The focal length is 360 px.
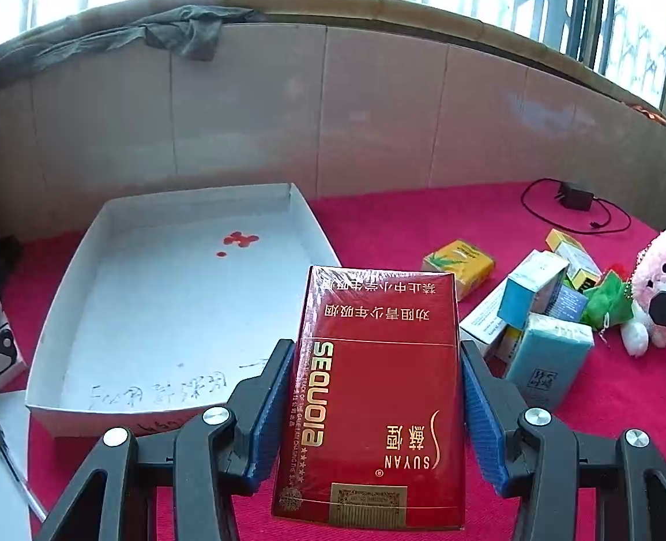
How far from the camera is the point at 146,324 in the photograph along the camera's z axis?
280 millimetres

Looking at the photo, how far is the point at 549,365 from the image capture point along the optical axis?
20.2 centimetres

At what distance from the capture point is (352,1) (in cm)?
39.3

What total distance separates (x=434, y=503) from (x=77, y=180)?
49.9cm

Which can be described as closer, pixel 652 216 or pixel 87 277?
pixel 87 277

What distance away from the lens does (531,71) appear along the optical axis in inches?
20.42

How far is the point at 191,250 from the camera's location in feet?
1.244

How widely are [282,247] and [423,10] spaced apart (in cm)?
42.4

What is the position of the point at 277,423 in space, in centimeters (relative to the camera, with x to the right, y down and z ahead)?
(-1.6, 4.1, 8.9)

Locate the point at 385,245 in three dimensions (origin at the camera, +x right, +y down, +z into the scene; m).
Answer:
(0.062, -0.030, 0.420)

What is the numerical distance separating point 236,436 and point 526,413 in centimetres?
7.0

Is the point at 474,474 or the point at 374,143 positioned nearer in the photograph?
the point at 474,474

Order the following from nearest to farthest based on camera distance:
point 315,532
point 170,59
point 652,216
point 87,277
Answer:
point 315,532 → point 87,277 → point 170,59 → point 652,216

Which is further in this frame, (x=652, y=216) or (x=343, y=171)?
(x=652, y=216)

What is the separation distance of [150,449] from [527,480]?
3.48 inches

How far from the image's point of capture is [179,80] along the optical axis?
1.179 ft

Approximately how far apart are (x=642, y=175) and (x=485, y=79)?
3.083 ft

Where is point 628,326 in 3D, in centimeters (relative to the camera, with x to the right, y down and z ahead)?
(30.1, 6.0, 27.0)

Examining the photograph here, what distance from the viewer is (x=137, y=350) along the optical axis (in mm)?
255

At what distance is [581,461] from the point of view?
0.196ft

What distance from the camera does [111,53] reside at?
30.3 cm

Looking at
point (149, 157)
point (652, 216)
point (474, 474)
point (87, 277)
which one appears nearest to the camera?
point (474, 474)

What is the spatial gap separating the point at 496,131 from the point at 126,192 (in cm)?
61.4
